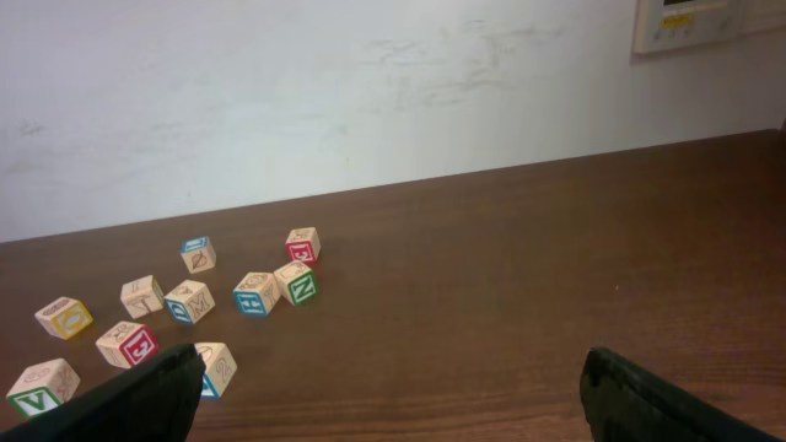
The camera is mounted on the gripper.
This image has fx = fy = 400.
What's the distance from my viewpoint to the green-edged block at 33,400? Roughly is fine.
321mm
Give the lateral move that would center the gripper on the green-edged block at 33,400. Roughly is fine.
290mm to the left
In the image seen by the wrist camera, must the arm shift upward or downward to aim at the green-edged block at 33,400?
down
